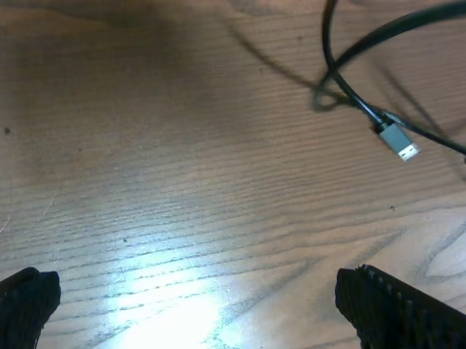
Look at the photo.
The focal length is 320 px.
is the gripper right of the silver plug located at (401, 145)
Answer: No.
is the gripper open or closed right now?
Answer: the gripper is open, with a wide gap between its two fingers.
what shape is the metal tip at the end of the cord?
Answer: it's a small flat rectangle.
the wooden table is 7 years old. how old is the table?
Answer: the table is 7 years old.
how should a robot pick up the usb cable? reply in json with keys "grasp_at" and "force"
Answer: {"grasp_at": "the plug housing", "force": "gentle"}
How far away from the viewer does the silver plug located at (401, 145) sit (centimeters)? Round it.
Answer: Approximately 25 centimeters.
